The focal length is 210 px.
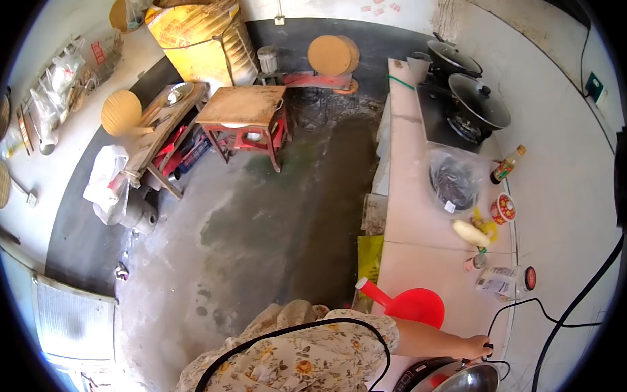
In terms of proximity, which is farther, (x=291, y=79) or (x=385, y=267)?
(x=291, y=79)

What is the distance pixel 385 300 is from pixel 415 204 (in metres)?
0.335

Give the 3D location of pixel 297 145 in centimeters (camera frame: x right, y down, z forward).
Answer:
(-13.7, -44.1, 178.9)

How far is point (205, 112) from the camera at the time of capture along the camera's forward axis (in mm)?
1177

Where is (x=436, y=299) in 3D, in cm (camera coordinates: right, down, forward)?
(32.5, 28.3, 43.5)

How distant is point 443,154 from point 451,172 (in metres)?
0.065

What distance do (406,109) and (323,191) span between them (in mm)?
887

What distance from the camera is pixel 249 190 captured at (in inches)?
62.49

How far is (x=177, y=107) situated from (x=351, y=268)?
166.3cm

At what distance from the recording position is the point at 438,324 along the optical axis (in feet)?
1.354

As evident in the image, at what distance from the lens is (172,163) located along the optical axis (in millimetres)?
1372

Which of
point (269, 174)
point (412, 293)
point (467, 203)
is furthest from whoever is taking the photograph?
point (269, 174)

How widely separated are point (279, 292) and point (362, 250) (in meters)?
0.617

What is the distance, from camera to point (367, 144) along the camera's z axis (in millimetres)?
1716

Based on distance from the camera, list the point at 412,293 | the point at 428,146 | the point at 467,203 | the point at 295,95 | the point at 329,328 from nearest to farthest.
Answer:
the point at 329,328
the point at 412,293
the point at 467,203
the point at 428,146
the point at 295,95

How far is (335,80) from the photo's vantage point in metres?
1.696

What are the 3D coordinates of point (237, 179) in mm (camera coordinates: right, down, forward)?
(-618, -129, 1628)

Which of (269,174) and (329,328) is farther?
(269,174)

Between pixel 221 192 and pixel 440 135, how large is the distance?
5.225 feet

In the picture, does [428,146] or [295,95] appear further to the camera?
[295,95]

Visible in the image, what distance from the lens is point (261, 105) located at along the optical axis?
1.203 meters

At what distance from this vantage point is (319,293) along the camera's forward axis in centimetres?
123.0

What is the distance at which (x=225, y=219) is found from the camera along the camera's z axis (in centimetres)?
149.9
